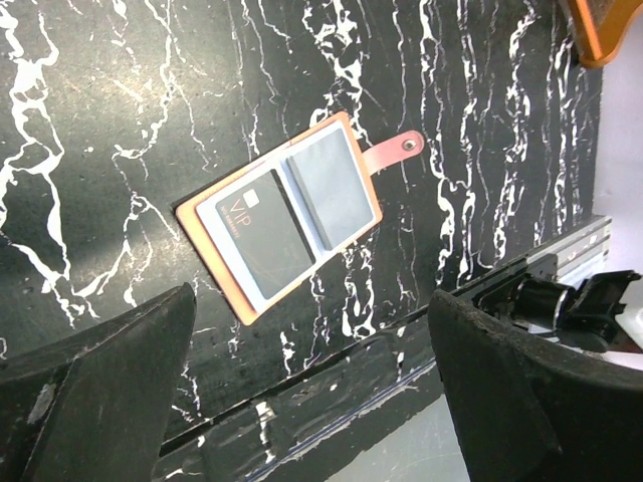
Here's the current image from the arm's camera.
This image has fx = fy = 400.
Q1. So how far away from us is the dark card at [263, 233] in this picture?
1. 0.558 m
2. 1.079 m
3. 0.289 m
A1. 3

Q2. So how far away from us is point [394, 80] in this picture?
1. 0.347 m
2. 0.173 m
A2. 1

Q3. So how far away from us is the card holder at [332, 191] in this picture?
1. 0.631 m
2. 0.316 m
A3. 2

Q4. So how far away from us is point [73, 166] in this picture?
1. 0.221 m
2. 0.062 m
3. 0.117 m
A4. 1

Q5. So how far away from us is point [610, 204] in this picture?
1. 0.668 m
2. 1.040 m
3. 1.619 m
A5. 1

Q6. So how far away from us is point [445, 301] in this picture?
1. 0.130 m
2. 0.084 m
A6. 1

